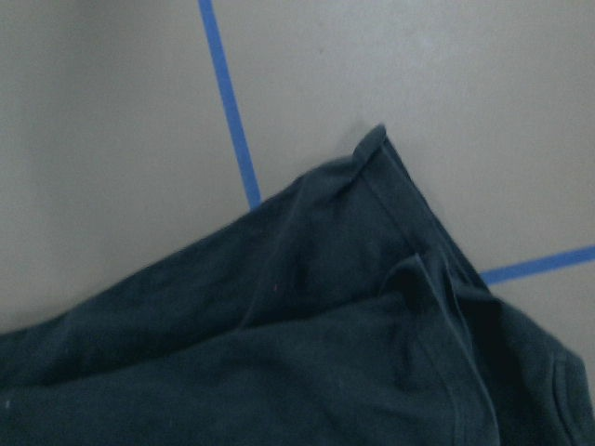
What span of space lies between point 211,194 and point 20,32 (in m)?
0.203

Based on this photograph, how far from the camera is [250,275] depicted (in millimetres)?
290

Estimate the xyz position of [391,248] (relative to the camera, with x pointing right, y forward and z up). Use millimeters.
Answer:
(62, 287, -18)

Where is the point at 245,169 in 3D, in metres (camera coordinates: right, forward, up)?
(-0.038, 0.306, 0.037)

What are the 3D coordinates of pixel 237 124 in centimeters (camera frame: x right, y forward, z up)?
(-4.4, 31.0, 7.0)

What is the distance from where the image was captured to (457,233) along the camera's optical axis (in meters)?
0.289

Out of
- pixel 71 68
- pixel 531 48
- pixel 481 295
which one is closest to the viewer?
pixel 481 295

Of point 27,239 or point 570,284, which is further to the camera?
point 27,239

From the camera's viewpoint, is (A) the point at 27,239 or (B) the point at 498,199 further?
(A) the point at 27,239

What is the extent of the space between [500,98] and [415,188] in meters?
0.087

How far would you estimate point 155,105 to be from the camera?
316 mm

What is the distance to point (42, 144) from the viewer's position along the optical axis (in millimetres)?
320

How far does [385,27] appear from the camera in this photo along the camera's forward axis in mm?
308

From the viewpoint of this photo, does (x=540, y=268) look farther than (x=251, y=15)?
No

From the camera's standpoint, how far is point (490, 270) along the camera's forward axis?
0.284 meters

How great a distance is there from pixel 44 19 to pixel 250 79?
0.172 meters

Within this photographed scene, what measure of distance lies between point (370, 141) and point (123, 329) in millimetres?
211

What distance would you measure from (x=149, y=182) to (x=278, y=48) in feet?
0.443

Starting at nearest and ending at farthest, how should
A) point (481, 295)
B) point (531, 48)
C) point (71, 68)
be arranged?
point (481, 295), point (531, 48), point (71, 68)

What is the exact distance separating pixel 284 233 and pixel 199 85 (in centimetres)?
12.7

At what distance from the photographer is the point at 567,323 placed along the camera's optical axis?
0.277 meters

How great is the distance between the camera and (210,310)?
288mm

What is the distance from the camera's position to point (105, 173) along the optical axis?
1.029ft
